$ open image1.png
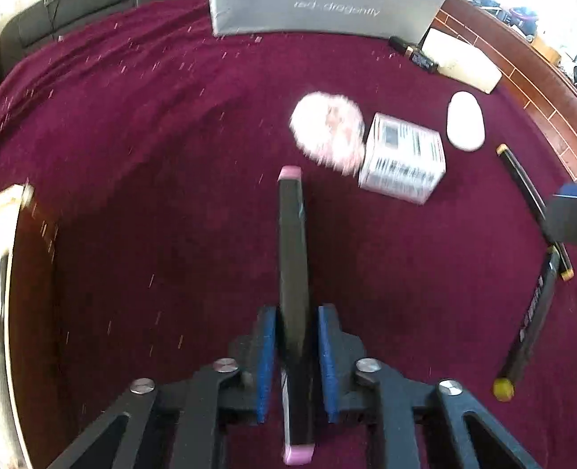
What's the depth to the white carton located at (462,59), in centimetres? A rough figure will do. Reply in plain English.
The white carton located at (462,59) lies at roughly 25 centimeters from the camera.

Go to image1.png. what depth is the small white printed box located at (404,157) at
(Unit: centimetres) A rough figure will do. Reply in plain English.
Looking through the camera, the small white printed box located at (404,157) is about 14 centimeters away.

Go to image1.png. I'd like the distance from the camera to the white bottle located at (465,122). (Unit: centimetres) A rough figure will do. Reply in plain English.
The depth of the white bottle located at (465,122) is 18 centimeters.

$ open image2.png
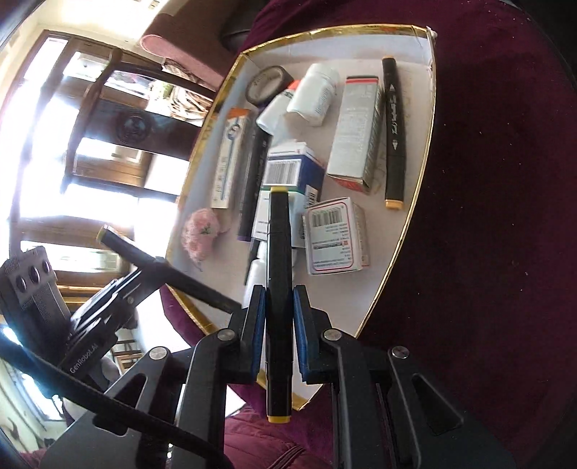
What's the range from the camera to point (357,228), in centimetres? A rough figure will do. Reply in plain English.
Measured from the camera, point (357,228) is 13 centimeters away.

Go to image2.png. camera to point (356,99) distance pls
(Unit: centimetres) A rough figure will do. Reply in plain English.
The scene depth at point (356,99) is 14 centimeters.

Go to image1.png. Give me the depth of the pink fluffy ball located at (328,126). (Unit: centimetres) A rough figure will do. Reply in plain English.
The pink fluffy ball located at (328,126) is at a depth of 16 centimeters.

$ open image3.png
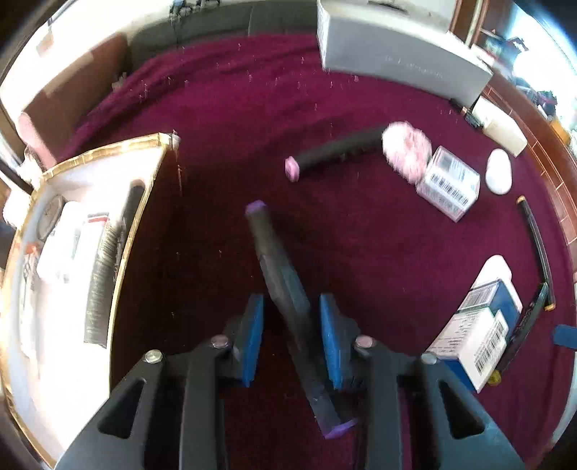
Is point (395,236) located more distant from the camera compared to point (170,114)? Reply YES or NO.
NO.

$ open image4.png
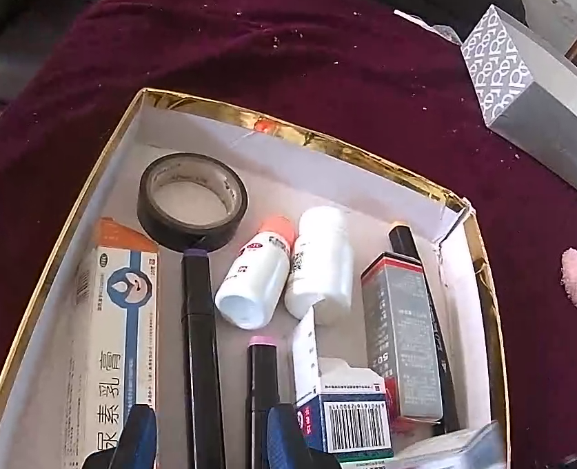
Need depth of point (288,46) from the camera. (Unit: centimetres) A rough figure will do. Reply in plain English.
Point (288,46) has a depth from the camera of 38 centimeters.

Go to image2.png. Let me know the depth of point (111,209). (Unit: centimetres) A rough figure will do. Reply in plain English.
Looking through the camera, point (111,209) is about 226 centimeters away.

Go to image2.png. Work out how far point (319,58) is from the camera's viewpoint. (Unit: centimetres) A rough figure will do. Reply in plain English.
Relative to the camera, point (319,58) sits at a depth of 18 centimeters.

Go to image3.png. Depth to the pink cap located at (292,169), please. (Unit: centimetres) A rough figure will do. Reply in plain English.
Relative to the camera, the pink cap located at (292,169) sits at a depth of 16 centimeters.

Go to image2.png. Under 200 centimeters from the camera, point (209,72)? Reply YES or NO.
YES.

